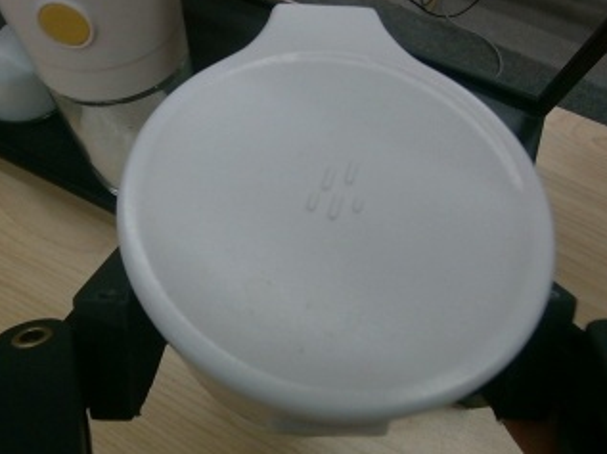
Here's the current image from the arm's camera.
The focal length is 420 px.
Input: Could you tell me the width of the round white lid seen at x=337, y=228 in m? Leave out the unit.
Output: 0.070
